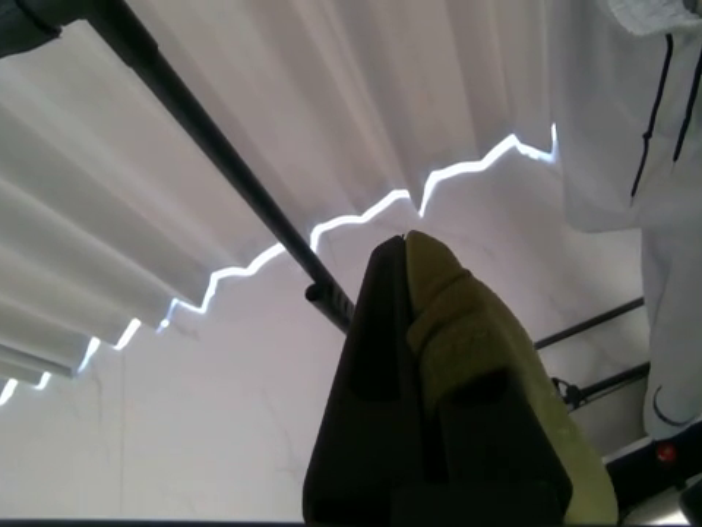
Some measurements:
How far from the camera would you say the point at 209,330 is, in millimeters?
1521
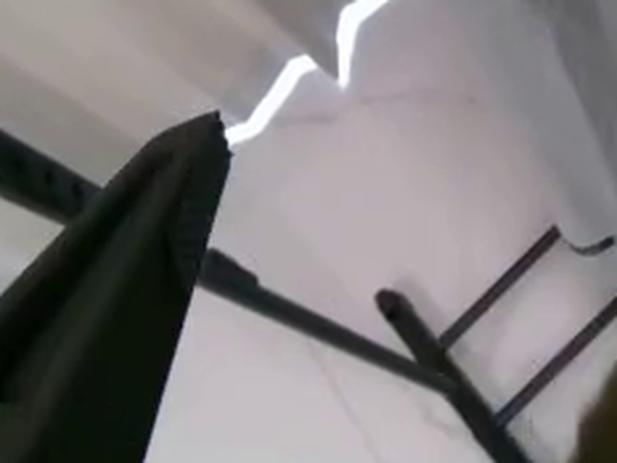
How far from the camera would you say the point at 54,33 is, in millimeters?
1370
